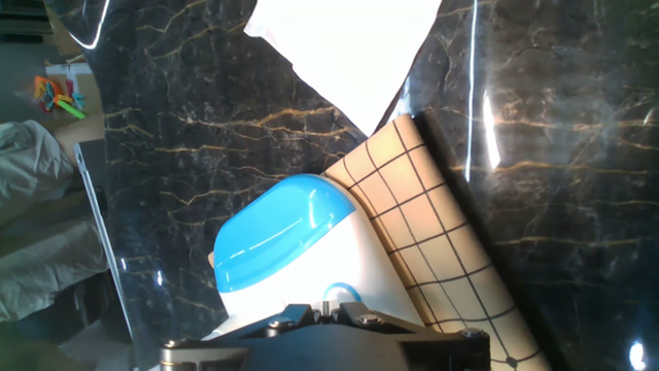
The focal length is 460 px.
(1) How far back from the lens is the point at column 335, row 186?
Solution: 0.284 m
(2) Which object has the greater depth, the point at column 505, row 349 or the point at column 444, row 326?
Solution: The point at column 444, row 326
(3) i need the depth for the point at column 585, row 214
Solution: 0.216 m
(4) how far away is the point at column 327, row 17 from the camera in this shot
Solution: 0.274 m
(5) what depth is the point at column 254, row 34 at
Solution: 0.312 m
